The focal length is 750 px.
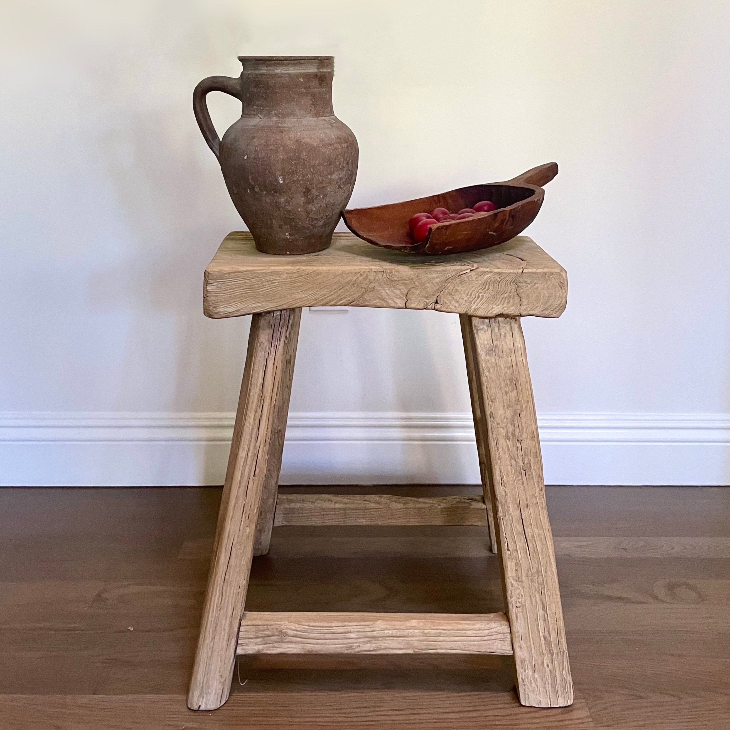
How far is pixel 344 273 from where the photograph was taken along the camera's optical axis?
0.95m

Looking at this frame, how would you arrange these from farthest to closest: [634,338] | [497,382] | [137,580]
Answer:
1. [634,338]
2. [137,580]
3. [497,382]

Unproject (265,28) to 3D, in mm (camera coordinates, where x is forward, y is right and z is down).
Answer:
(1394, -184, -622)

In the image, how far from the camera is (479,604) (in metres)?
1.27

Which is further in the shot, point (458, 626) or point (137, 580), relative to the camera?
point (137, 580)

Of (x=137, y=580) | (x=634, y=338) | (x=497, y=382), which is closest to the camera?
(x=497, y=382)

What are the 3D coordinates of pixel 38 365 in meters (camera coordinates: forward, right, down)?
(1.60, -0.69, 0.00)

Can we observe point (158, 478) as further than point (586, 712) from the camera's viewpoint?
Yes

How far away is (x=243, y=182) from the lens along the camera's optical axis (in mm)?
1006

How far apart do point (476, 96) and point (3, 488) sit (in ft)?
4.25

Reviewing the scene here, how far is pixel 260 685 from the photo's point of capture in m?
1.10

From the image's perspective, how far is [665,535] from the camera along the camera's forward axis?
1.47 m

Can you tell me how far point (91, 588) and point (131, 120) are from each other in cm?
87

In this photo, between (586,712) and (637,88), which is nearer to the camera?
(586,712)

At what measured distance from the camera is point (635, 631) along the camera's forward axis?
1193 millimetres

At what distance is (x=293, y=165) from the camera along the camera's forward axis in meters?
0.98

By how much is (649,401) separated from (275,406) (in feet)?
3.07

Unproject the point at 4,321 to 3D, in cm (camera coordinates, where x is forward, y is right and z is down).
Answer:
(158, -75, -9)

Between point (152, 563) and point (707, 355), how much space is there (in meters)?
1.20

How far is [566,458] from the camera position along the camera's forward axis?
1643 mm

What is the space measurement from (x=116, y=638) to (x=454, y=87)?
114cm

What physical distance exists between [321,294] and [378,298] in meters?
0.07

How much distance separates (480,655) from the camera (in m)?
1.17
